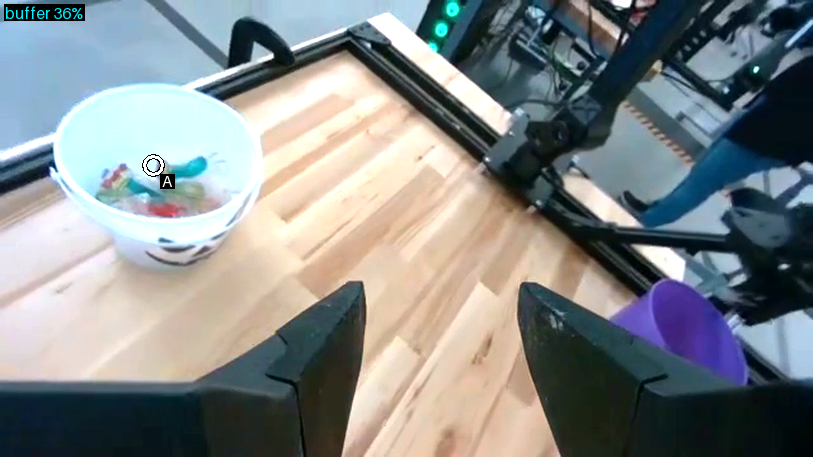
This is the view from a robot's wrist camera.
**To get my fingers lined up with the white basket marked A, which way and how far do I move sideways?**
Left 0.252 m

